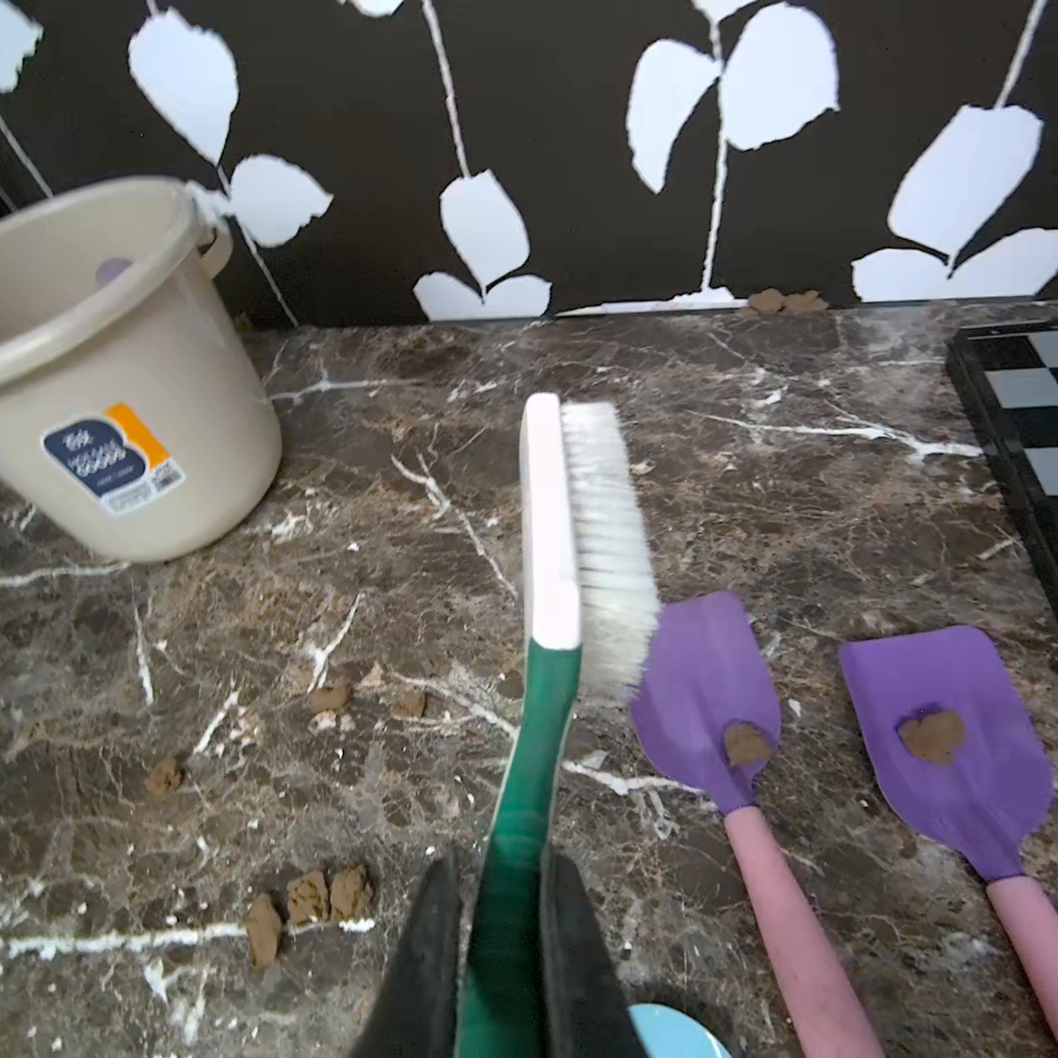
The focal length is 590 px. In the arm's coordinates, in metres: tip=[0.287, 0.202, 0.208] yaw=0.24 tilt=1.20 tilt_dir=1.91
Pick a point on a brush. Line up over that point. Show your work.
Brush: at (550, 511)
Where the gripper would land: (497, 881)
Gap right in the image ≈ 0.012 m
Gap up in the image ≈ 0.072 m
Image right, in the arm's axes = (cos(yaw), sin(yaw)) = (cos(0.24), sin(0.24)) = (0.971, 0.238)
Image up, in the arm's axes = (-sin(yaw), cos(yaw)) = (-0.238, 0.971)
Move = gap right × image right + gap up × image up = 0.012 × (0.971, 0.238) + 0.072 × (-0.238, 0.971) = (-0.005, 0.073) m
Goal = tip + move = (0.287, 0.202) + (-0.005, 0.073) = (0.282, 0.275) m
Distance to move = √((-0.005)² + 0.073²) = 0.073 m
Lined up to begin with (within 0.02 m)? 0.073 ≥ 0.02, so no
